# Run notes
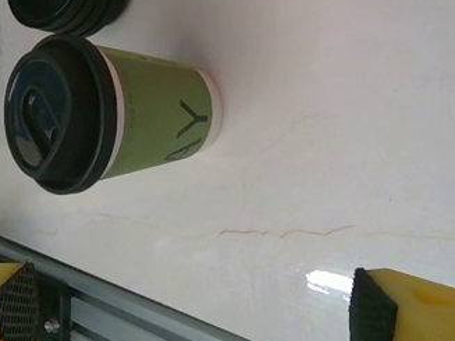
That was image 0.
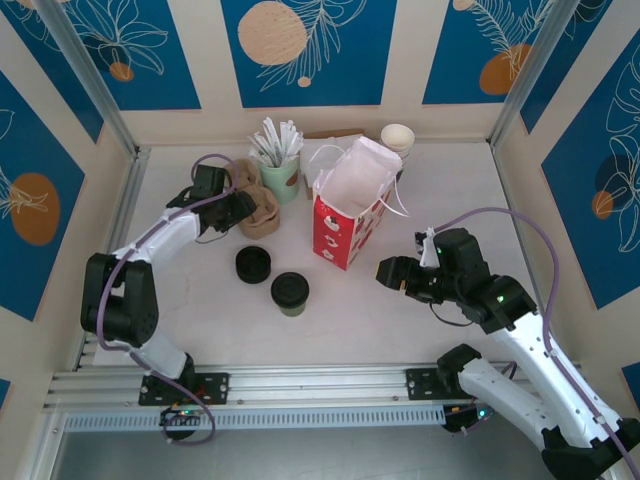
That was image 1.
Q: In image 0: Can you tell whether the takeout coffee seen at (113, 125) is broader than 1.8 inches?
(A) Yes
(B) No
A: (A)
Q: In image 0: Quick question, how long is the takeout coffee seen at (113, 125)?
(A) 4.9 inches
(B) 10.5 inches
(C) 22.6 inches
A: (A)
